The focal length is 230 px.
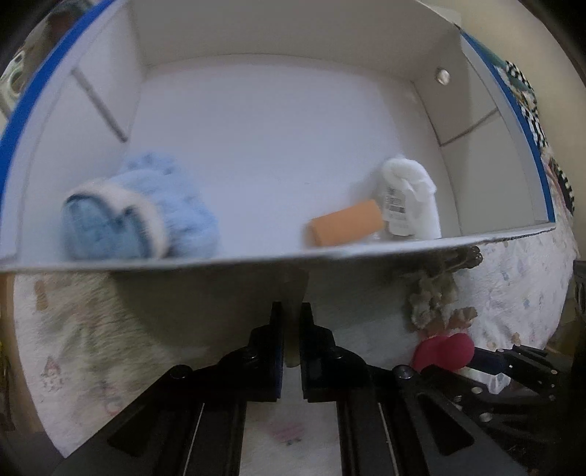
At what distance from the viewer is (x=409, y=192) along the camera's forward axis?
136 mm

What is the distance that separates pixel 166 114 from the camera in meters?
0.147

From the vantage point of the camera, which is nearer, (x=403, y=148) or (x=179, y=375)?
(x=179, y=375)

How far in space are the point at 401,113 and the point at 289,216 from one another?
0.588ft

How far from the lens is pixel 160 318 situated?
0.404 ft

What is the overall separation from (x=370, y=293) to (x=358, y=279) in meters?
0.013

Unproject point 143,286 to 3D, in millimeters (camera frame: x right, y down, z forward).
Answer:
(-98, 25, 126)

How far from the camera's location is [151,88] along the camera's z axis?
0.145 metres

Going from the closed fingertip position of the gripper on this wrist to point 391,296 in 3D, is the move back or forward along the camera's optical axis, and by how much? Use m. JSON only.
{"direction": "forward", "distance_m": 0.026}

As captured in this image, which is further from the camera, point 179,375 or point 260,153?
point 260,153

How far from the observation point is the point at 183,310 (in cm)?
12.8

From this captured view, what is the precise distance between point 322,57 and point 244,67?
0.088 m

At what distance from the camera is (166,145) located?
5.69 inches

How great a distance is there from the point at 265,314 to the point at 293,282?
0.027 metres

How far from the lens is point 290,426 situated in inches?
4.54

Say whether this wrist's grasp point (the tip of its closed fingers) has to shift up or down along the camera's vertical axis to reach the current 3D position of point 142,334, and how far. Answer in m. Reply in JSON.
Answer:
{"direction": "down", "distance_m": 0.021}

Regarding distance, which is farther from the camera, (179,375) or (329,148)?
(329,148)

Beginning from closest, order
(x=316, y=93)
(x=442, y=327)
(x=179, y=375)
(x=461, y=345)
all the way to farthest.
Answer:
(x=179, y=375) → (x=461, y=345) → (x=442, y=327) → (x=316, y=93)

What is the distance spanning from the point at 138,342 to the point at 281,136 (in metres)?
0.184

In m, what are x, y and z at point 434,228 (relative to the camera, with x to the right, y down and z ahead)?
(0.103, -0.015, 0.137)

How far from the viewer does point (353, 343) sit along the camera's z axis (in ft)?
0.463

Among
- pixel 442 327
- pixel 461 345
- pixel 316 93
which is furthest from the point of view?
pixel 316 93

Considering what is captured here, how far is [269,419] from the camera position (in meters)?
0.115

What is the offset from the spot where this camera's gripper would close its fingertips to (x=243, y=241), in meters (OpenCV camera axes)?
(-0.031, -0.040, 0.014)

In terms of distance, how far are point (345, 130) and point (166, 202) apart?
0.156 metres

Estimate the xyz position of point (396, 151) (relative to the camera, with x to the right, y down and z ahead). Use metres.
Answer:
(0.100, -0.093, 0.183)

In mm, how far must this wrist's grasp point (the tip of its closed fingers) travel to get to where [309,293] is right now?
21
